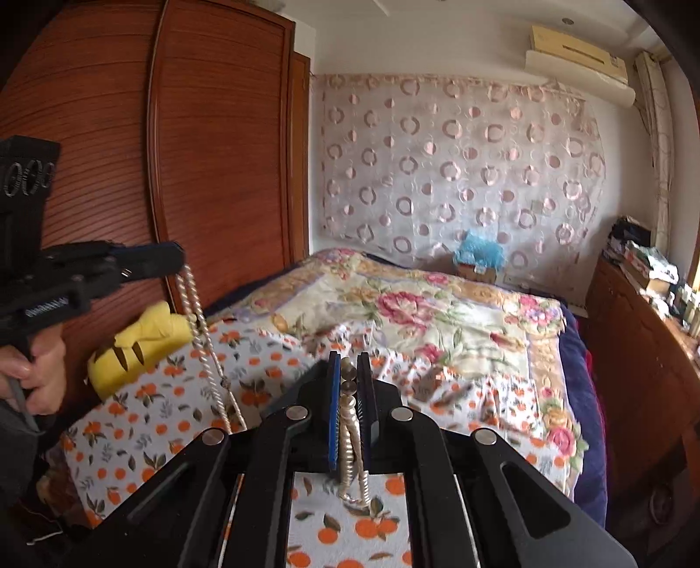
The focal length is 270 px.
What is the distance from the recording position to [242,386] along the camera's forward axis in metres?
0.391

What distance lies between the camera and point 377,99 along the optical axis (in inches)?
66.16

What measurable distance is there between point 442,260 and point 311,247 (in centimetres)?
123.8

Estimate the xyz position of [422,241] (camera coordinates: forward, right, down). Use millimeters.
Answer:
(2054, 583, -419)

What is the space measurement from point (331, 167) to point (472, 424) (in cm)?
221.7

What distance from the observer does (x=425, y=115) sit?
1596 millimetres

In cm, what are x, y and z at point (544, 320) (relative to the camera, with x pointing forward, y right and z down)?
(102.3, 92.6, 12.4)

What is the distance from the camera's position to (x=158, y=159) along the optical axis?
65.3 cm

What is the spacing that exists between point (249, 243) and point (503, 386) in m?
1.187

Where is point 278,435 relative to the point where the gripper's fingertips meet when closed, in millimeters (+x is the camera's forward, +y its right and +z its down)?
(-61, -21, 4)

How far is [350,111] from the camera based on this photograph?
181.6 centimetres

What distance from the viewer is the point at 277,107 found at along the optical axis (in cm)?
104.6

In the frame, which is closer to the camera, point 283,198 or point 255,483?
point 255,483

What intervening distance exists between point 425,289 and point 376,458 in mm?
1276

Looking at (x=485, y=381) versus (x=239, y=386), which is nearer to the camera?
(x=239, y=386)

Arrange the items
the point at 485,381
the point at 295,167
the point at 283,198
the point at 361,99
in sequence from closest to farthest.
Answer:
the point at 485,381
the point at 283,198
the point at 361,99
the point at 295,167

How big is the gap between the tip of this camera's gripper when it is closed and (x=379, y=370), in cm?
68.5

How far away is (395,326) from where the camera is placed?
101.9 cm

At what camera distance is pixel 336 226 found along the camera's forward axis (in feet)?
7.698

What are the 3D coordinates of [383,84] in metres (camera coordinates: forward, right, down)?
(1.603, 0.272, -1.621)

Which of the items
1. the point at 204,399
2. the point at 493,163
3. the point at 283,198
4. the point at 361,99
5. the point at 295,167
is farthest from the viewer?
the point at 295,167

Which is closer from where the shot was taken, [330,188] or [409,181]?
[409,181]

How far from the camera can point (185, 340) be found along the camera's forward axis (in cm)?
68.5

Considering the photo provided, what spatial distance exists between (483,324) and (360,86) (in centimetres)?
196.5

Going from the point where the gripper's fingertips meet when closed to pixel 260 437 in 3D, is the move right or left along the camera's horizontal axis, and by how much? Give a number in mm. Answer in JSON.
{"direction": "left", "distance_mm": 26}

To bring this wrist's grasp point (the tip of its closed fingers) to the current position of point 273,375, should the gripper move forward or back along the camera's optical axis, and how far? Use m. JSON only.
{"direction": "forward", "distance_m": 0.287}

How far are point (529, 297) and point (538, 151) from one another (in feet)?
3.549
